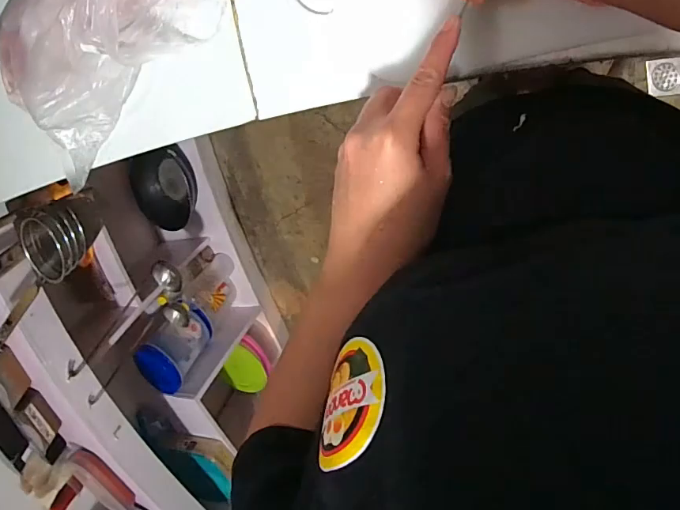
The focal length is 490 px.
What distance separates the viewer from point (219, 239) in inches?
63.21

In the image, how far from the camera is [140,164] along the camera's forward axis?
149.4cm

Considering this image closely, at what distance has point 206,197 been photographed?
1.524 metres

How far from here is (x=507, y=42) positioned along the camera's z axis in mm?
276

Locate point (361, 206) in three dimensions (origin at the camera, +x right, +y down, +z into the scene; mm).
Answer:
(12, -27, 276)

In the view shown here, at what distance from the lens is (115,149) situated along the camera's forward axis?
463 mm

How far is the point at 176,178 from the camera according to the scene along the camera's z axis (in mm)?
1469

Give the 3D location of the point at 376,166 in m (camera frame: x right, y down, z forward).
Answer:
(0.019, -0.048, 0.263)

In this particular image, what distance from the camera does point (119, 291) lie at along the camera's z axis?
1272 millimetres

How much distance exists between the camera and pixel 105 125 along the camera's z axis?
1.364 feet

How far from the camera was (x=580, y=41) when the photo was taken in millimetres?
262

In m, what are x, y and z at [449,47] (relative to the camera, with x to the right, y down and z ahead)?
(0.058, -0.119, 0.257)
